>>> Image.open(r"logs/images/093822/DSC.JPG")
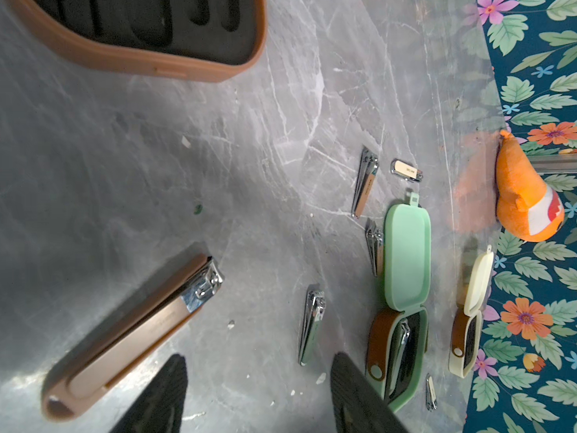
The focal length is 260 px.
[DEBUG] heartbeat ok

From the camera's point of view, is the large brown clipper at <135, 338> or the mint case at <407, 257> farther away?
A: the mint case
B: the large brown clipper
A: the mint case
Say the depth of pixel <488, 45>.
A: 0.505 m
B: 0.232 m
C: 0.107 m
A: 0.505 m
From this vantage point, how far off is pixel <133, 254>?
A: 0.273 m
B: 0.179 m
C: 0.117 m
C: 0.117 m
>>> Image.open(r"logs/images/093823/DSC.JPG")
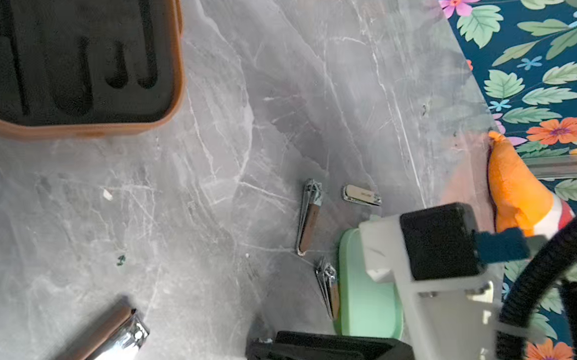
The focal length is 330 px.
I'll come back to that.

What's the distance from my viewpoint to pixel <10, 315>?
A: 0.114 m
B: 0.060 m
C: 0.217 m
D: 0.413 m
A: 0.114 m
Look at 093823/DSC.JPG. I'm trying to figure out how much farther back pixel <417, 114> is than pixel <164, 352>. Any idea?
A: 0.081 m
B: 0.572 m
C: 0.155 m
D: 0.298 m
D: 0.298 m
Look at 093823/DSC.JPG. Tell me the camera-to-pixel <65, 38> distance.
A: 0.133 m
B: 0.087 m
A: 0.133 m
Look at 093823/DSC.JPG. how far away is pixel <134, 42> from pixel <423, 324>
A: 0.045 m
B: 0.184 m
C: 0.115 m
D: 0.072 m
B: 0.184 m
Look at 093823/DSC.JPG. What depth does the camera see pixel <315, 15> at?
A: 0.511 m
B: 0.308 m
B: 0.308 m
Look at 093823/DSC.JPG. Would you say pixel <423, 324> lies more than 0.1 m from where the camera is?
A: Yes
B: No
A: Yes
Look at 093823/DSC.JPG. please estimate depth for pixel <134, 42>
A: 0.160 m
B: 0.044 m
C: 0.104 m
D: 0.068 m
A: 0.160 m
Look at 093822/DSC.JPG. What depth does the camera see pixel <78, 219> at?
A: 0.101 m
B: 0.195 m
A: 0.101 m
